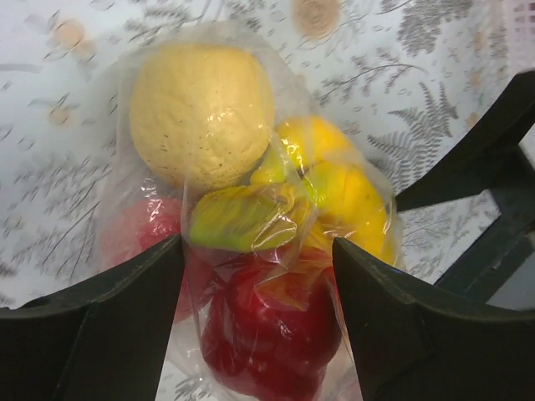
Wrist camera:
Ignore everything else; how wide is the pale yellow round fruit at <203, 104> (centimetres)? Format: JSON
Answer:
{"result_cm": 6.9}
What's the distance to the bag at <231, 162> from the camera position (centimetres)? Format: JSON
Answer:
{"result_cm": 15.2}
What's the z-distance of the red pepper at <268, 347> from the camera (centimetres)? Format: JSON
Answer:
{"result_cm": 11.7}
